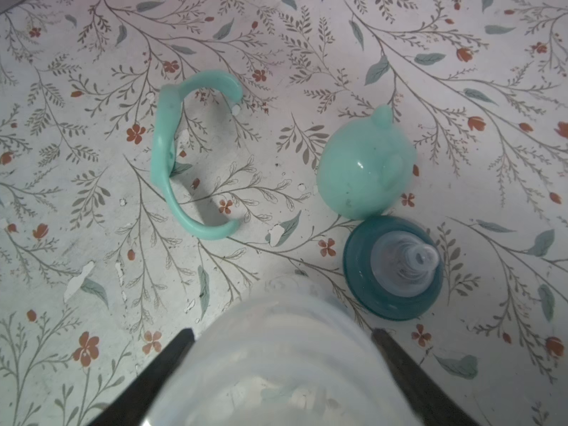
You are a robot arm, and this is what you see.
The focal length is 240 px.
Q: Could you figure out which of the surface at column 149, row 391 and the mint cap near column 365, row 173 is farther away?
A: The mint cap near column 365, row 173
Q: From where this photo was taken, how far away is the teal collar near column 392, row 266?
A: Around 149mm
Q: Please determine whether the surface at column 219, row 267 is closer to the camera than the surface at column 260, row 107.
A: Yes
Q: Please give distance of the surface at column 219, row 267 from the mint cap near column 365, row 173.
A: Around 122mm
Q: Report the point-to-point distance between the surface at column 260, row 107 and the teal collar near column 392, row 266.
A: Around 168mm
Q: Can you estimate how far the surface at column 42, row 203 is from the surface at column 34, row 178?
A: Around 26mm
Q: How far into the scene is the surface at column 53, row 187, counting from the camera?
A: Around 202mm
